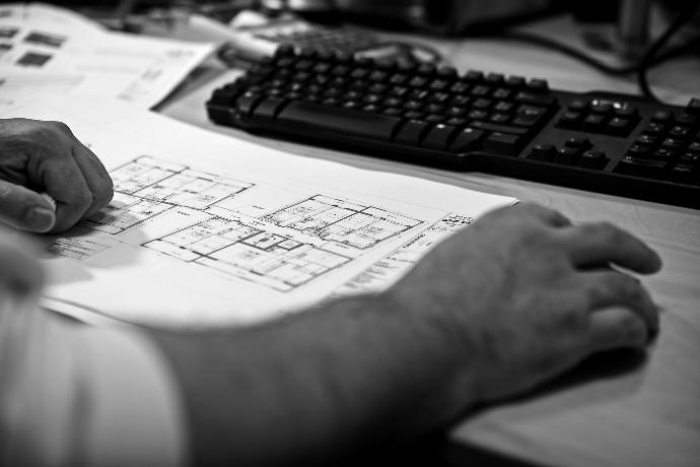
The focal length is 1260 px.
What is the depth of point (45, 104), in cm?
124.9
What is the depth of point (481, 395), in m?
0.73
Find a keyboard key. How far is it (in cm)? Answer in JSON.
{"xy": [339, 120], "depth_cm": 112.4}
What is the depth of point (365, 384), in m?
0.69
